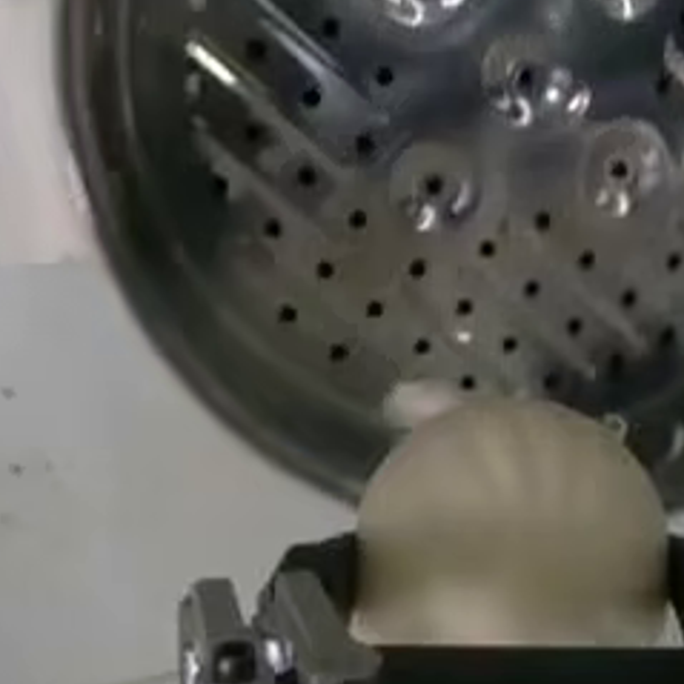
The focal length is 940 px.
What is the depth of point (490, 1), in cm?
33.0
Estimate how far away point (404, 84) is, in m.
0.335
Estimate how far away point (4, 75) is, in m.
0.265
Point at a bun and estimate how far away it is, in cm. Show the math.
Position in the image: (510, 522)
Opposite edges: (356, 513), (665, 513)
Size in pixels = 665 - 356 = 309 px
True size ≈ 7.5 cm
Depth = focal length × true size / size in pixels = 940 × 7.5 / 309 = 22.8 cm
